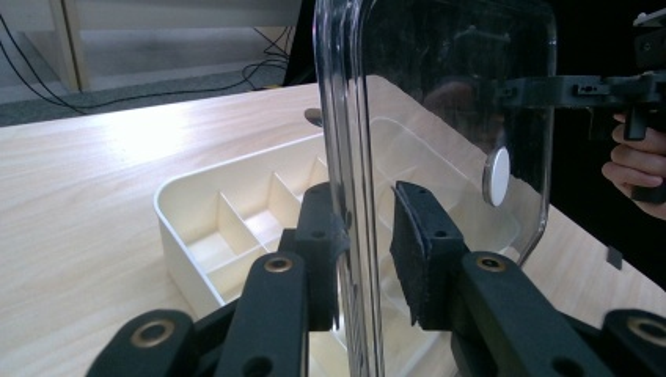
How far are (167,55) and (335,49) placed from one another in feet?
6.113

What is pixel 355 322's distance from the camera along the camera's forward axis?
9.3cm

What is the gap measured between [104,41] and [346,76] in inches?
71.23

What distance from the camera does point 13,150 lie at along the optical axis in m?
0.311

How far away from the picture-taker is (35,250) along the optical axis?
257mm

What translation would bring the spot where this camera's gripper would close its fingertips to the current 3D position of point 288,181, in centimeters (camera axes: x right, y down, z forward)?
(-5.6, -1.5, 23.7)

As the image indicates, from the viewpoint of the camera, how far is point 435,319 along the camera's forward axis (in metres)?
0.083

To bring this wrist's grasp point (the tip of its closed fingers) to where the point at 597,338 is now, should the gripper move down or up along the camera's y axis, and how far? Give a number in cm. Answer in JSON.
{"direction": "down", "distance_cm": 1.9}

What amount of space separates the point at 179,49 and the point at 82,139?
157.5 centimetres

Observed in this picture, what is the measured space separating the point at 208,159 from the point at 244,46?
5.702ft

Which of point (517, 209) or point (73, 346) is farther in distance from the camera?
point (517, 209)

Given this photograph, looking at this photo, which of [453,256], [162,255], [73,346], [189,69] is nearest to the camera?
[453,256]

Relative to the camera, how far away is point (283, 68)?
2.044 metres

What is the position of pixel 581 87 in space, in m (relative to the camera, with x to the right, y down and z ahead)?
(0.200, -0.082, 0.272)

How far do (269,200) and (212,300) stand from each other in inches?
5.74

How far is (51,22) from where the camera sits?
1.155 m

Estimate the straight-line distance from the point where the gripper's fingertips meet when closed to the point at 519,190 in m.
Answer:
0.224

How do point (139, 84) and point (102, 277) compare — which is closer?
point (102, 277)

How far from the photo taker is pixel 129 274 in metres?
0.267

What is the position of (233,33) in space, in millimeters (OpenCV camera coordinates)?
(-546, -847, 1853)

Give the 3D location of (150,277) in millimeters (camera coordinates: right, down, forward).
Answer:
(-146, 70, 270)

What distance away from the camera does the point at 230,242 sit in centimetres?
30.4

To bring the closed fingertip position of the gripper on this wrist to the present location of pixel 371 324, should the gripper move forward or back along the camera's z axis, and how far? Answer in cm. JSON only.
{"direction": "back", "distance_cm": 2.0}

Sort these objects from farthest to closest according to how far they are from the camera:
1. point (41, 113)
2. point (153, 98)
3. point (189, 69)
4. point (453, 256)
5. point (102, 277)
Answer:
point (189, 69) > point (153, 98) > point (41, 113) > point (102, 277) > point (453, 256)

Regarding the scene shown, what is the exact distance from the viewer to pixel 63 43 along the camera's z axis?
1.192 meters

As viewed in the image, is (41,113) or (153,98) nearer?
(41,113)

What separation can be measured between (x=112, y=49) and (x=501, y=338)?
185.3 cm
